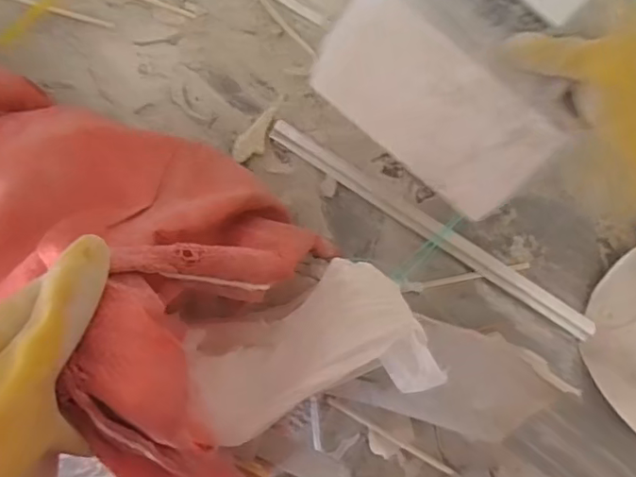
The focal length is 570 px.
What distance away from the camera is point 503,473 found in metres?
0.537

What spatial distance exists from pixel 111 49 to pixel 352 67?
247 mm

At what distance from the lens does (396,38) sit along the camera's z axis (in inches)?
16.73

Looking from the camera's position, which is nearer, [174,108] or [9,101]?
[9,101]

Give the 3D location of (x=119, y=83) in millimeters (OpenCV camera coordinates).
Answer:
(-187, -146, 535)

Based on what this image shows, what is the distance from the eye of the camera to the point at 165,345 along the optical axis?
26.4 centimetres

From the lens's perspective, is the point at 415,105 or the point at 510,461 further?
the point at 510,461

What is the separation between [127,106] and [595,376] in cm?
50.2

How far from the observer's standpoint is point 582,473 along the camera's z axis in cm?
54.1

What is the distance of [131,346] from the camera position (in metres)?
0.254

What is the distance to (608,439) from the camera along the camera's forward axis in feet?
1.770

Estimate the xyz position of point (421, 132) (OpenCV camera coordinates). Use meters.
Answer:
(0.079, -0.081, 0.444)

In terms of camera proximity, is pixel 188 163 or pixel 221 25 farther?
pixel 221 25

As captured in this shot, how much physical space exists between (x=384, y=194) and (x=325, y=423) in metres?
0.220

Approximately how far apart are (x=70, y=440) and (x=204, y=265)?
0.112 meters

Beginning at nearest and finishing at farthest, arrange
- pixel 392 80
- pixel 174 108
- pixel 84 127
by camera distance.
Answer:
1. pixel 84 127
2. pixel 392 80
3. pixel 174 108

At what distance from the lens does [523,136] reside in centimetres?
42.8

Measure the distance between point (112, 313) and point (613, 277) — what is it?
46.8cm

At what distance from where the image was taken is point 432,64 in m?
0.427

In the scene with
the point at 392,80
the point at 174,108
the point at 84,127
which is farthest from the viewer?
the point at 174,108

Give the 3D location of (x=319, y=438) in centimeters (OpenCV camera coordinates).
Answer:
(0.1, 18.5, 53.2)

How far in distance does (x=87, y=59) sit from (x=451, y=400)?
0.449 metres

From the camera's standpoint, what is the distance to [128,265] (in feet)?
0.919
